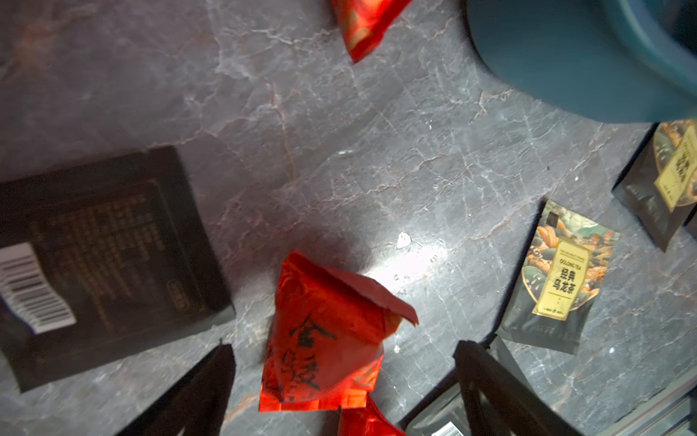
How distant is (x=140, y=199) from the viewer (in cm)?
10.2

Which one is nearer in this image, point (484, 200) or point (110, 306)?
point (110, 306)

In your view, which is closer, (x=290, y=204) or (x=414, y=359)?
(x=290, y=204)

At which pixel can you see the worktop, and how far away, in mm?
(376, 151), 125 mm

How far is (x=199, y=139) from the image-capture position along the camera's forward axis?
10.5cm

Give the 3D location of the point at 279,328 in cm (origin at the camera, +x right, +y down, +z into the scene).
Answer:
(-2.5, 3.9, 9.1)

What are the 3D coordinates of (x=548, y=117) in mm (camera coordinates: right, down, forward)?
(122, -55, 146)

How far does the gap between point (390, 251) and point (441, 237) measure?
32 mm

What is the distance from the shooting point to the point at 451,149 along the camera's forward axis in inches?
5.29

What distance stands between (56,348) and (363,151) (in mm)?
158

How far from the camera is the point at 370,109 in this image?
120 millimetres

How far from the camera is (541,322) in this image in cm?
16.8

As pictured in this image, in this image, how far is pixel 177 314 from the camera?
11.3 cm

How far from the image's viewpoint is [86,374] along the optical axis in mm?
111

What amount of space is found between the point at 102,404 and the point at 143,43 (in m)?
0.151

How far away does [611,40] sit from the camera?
0.248ft

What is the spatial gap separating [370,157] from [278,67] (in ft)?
0.185
